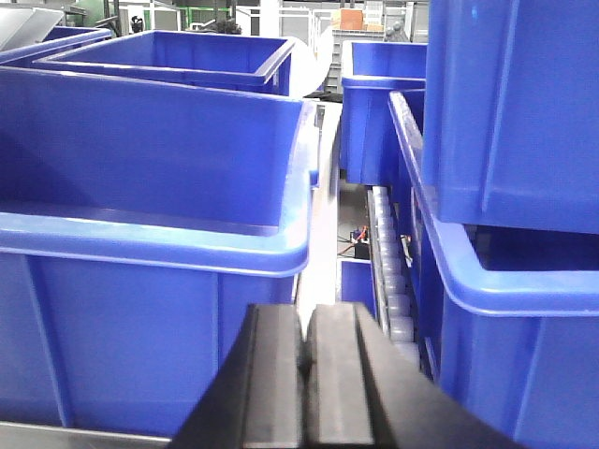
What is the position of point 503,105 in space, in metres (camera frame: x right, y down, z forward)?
(0.110, -0.056, 0.251)

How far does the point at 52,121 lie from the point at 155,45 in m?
0.540

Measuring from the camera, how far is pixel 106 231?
243 millimetres

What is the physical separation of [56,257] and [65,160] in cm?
36.9

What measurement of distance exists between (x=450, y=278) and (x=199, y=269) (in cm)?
13.0

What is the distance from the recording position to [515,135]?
0.258 metres

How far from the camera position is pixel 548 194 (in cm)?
27.0

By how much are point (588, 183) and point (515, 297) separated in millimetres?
94

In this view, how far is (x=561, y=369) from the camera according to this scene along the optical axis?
246 mm

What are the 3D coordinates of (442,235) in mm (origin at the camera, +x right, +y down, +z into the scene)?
(85, 15, 275)

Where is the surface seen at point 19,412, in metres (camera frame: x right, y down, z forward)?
(-0.188, 0.137, 0.313)

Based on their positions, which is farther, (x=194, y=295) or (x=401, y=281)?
(x=401, y=281)

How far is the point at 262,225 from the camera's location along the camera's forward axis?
23.25 inches

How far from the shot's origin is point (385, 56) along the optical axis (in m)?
1.027

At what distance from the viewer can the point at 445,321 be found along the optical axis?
286mm

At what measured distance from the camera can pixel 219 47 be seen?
1.027 meters

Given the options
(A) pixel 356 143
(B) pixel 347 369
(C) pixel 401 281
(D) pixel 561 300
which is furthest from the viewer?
(A) pixel 356 143

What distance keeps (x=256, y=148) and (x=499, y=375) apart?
371 millimetres

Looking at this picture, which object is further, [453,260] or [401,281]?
[401,281]

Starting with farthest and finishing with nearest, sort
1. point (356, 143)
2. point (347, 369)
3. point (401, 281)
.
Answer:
1. point (356, 143)
2. point (401, 281)
3. point (347, 369)

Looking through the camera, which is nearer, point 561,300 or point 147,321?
point 561,300

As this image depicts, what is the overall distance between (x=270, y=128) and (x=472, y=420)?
0.487m

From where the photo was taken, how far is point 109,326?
27.3cm
